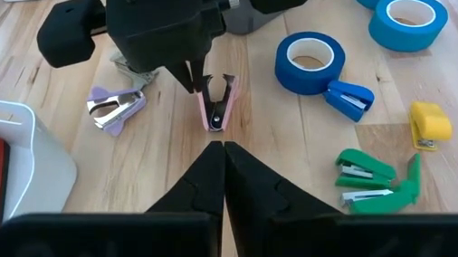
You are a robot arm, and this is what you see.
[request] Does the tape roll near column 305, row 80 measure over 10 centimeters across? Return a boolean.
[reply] False
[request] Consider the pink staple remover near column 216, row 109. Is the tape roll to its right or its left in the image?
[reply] Right
